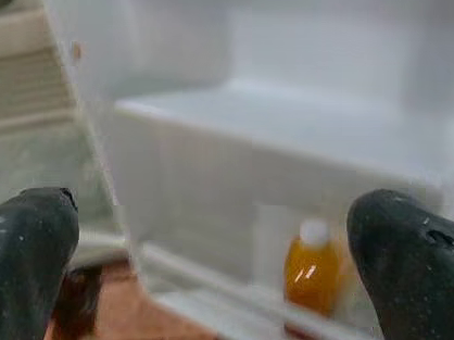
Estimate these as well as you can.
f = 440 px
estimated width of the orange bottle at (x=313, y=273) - 6 cm
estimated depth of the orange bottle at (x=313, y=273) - 46 cm
